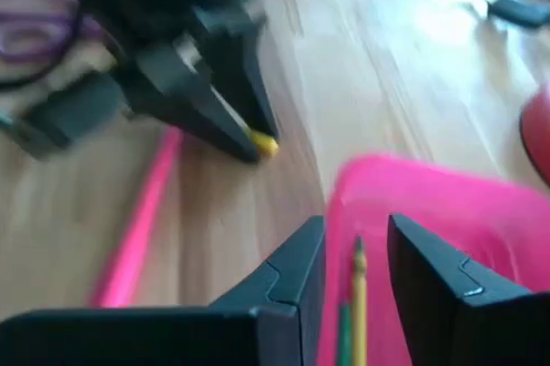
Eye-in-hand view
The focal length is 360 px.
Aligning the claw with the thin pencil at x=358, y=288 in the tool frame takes 1.0 centimeters right and 7.4 centimeters down.
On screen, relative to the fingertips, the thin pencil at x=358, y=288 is lower.
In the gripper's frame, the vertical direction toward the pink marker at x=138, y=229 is down.
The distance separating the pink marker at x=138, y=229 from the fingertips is 13.9 centimeters.
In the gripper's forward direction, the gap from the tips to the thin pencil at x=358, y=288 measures 6.3 centimeters.
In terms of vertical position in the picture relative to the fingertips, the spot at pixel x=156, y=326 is further down.
